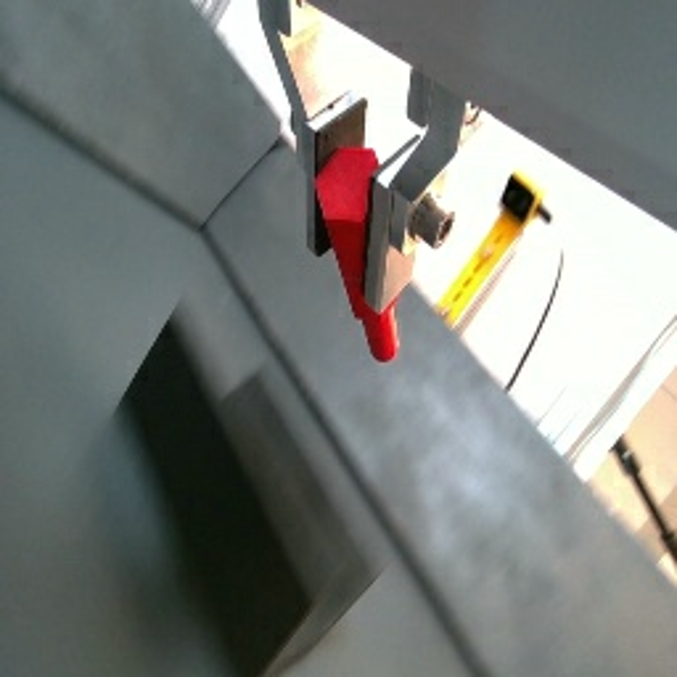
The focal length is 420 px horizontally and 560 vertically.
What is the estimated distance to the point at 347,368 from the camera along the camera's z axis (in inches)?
17.67

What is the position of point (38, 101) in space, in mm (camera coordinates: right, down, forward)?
(-253, -156, 355)

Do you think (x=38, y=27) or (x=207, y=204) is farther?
(x=207, y=204)

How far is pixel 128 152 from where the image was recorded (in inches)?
17.05

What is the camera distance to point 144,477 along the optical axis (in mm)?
188

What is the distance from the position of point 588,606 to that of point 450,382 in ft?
0.640

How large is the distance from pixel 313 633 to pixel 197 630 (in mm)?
57

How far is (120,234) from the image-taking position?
343 millimetres

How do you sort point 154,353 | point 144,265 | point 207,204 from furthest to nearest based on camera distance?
point 207,204 > point 144,265 > point 154,353

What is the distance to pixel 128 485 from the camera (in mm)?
178

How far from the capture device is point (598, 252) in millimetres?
519

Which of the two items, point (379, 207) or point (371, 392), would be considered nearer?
point (379, 207)

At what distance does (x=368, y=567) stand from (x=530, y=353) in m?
0.404

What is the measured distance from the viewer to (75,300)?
9.25 inches

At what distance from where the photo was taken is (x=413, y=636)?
28.4cm

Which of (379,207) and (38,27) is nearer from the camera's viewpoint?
(379,207)

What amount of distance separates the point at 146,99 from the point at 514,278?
481 millimetres

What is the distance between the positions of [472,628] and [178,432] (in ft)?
0.904

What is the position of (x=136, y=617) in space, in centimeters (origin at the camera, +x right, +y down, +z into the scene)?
(-6.8, 7.2, 14.3)

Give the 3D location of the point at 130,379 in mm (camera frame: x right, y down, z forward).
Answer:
(-109, 16, 226)

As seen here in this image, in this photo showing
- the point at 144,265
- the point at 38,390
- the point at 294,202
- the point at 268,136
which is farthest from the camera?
the point at 268,136

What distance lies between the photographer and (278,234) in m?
0.545

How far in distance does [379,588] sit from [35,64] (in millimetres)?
427
